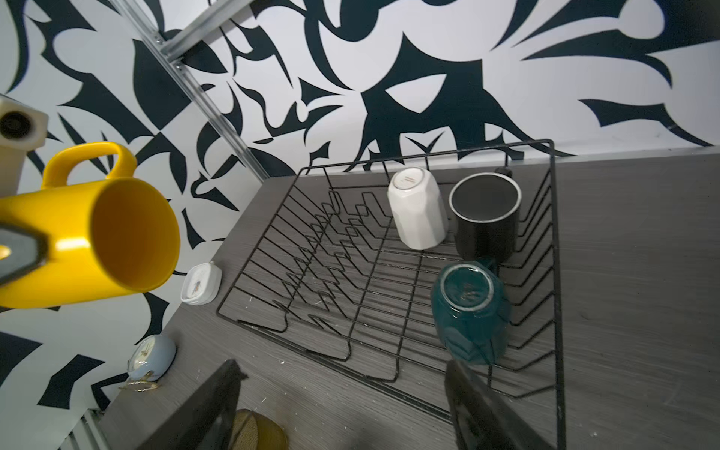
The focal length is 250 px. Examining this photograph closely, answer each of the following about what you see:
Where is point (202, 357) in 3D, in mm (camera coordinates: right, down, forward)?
(-298, 258, 533)

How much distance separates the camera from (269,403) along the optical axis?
0.411 m

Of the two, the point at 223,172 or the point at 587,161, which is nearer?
the point at 587,161

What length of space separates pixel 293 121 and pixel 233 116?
0.729 ft

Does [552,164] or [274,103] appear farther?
[274,103]

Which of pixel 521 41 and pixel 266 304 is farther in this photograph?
pixel 266 304

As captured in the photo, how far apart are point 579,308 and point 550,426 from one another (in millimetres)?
134

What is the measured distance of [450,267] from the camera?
10.37 inches

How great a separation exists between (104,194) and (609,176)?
617 millimetres

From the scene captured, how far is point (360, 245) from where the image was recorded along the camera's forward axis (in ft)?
1.712

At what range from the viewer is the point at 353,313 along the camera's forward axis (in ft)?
1.433

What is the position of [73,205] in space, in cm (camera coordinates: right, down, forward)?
(-16.7, -1.3, 15.6)

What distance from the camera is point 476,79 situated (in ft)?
1.429

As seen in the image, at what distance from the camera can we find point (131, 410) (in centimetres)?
53.1

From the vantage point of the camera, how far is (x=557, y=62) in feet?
1.236

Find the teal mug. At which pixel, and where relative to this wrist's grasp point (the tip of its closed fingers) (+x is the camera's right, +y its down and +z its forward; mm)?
(469, 312), offset (118, 24, 139)

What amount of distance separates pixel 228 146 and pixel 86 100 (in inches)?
13.32

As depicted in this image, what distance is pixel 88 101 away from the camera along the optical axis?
565mm
